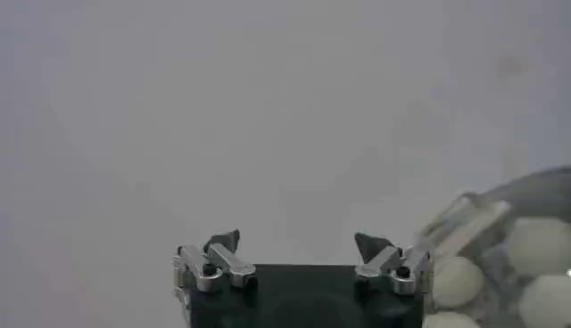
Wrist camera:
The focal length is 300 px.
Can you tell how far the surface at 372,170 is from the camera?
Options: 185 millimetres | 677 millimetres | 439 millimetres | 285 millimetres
677 millimetres
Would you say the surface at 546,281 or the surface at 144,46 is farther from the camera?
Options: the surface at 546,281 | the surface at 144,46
the surface at 144,46
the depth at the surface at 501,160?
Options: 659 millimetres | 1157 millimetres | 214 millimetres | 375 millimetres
659 millimetres
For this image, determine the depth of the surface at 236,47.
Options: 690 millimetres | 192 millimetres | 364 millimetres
690 millimetres
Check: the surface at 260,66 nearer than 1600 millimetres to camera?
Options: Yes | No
Yes
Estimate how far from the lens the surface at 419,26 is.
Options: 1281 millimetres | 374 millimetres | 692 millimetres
692 millimetres
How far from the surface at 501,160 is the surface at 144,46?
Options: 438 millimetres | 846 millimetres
846 millimetres
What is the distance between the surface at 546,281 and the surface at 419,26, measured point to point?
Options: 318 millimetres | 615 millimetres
615 millimetres
